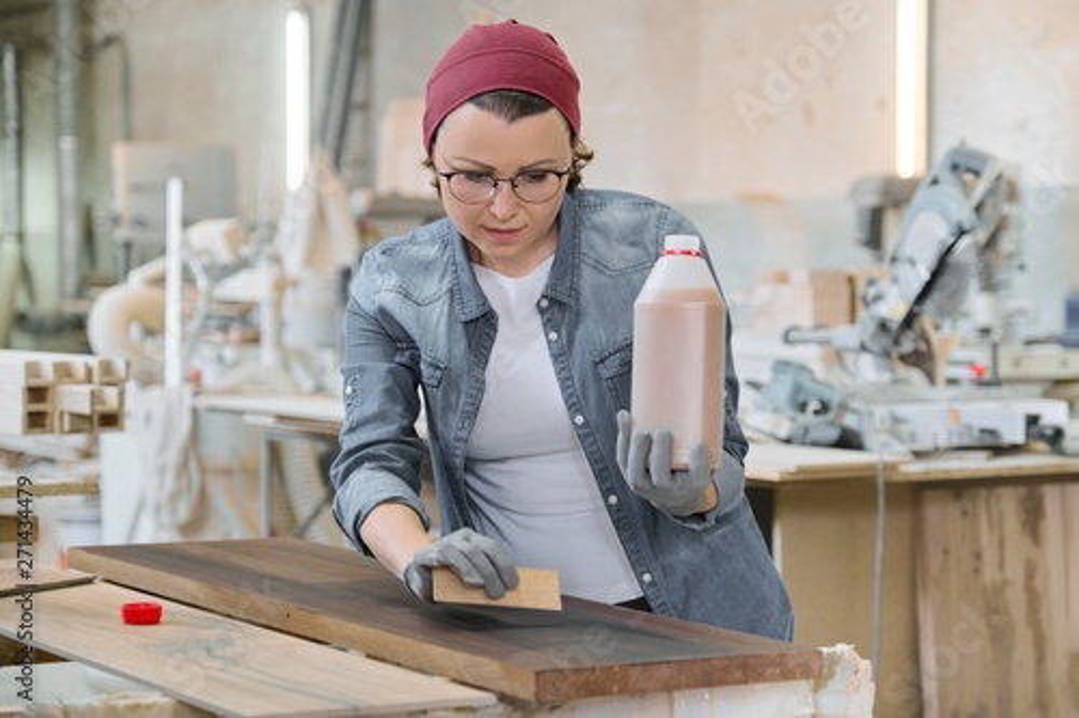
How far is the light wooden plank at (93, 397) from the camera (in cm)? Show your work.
Endpoints: (56, 399), (121, 399)
Actual span ≈ 9.4 cm
Apparent span = 121 − 56 = 65 px
Focal length ≈ 1800 px
Distance = focal length × actual span / apparent span = 1800 × 9.4 / 65 = 260.3 cm
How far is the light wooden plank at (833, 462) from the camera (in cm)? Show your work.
Endpoints: (747, 454), (892, 470)
Actual span ≈ 28.7 cm
Apparent span = √((892 − 747)² + (470 − 454)²) = 146 px
Distance = focal length × actual span / apparent span = 1800 × 28.7 / 146 = 353.8 cm
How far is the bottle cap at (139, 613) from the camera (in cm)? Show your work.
Endpoints: (120, 613), (162, 613)
Actual span ≈ 4.6 cm
Apparent span = 162 − 120 = 42 px
Distance = focal length × actual span / apparent span = 1800 × 4.6 / 42 = 197.1 cm
